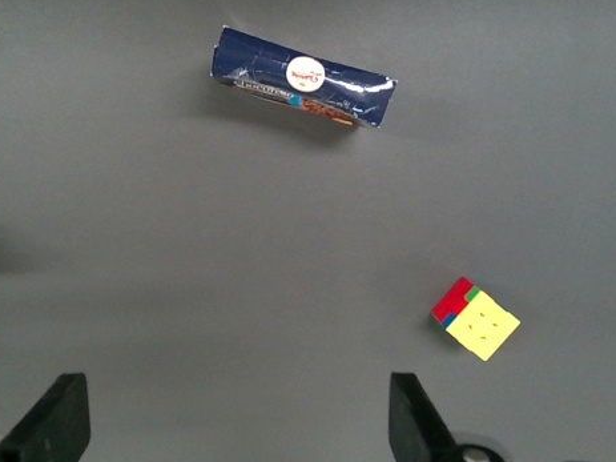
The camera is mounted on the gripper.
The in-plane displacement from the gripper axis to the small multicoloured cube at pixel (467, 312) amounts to 0.22 m to the right and 0.10 m down.
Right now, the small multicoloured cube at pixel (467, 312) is 0.44 m from the gripper tips.
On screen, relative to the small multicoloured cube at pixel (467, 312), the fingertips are lower.
